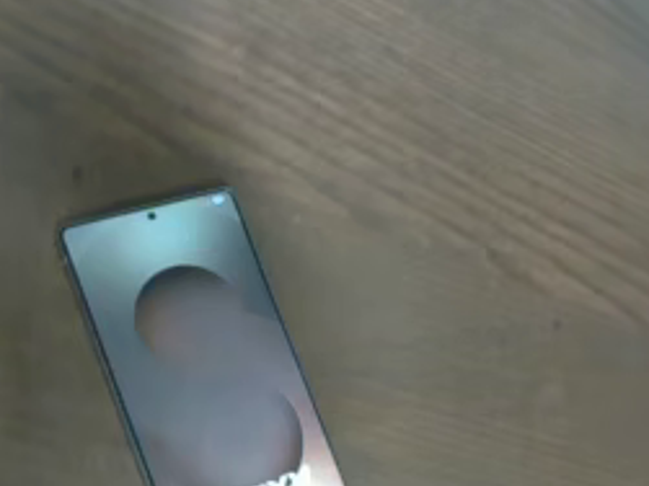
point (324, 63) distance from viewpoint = 437 mm.
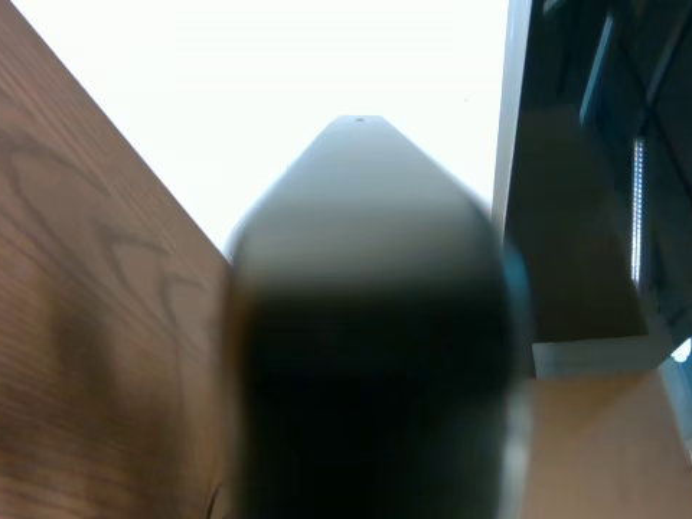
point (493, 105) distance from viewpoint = 414 mm.
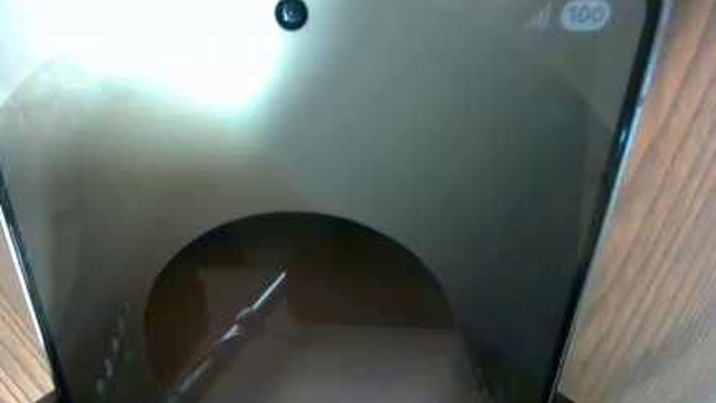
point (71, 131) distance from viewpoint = 63 mm.
